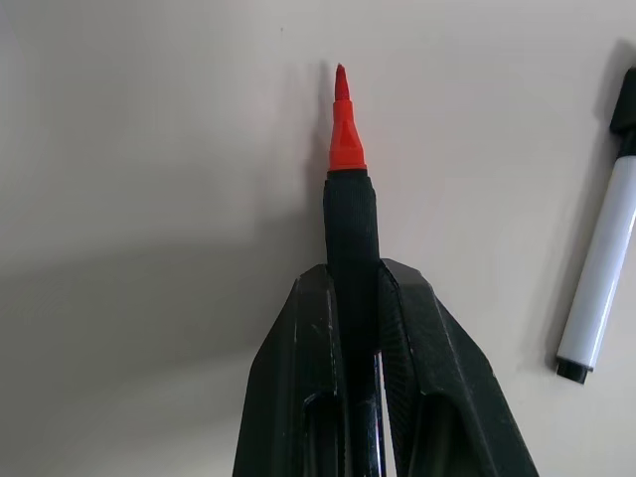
> If you stretched a string from the spot at pixel (400,434) straight to the spot at pixel (329,301), how long would it be? Roughly is fine. Don't use digits.
Three centimetres.
> What's the camera's distance to the spot at pixel (376,437)? Roughly is fine. Don't use digits.
Nine centimetres.
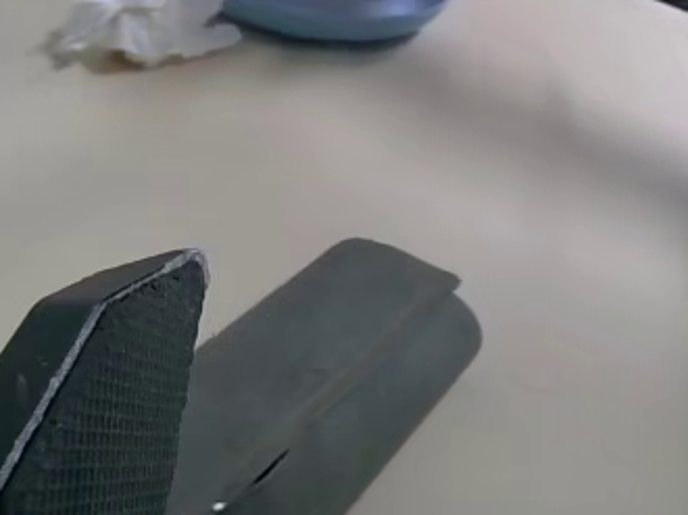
> If you stretched a string from the spot at pixel (405,336) straight to the spot at pixel (261,320), how long would it be? Roughly is fine. Don't use digits.
Five centimetres.
> What's the camera's distance to the spot at pixel (651,443)? Roughly is fine. Don't use digits.
Twenty-eight centimetres.
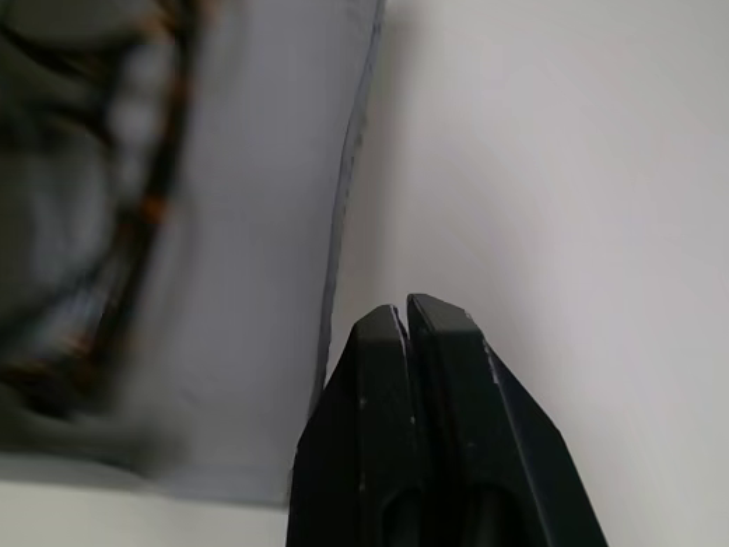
> If you stretched a string from the spot at pixel (521,410) straight to the spot at pixel (93,304), how long would it be? Roughly is fine. Don't use digits.
Nine centimetres.
> What's the camera's distance to the spot at pixel (74,77)? Roughly is fine. Don't use digits.
Thirteen centimetres.
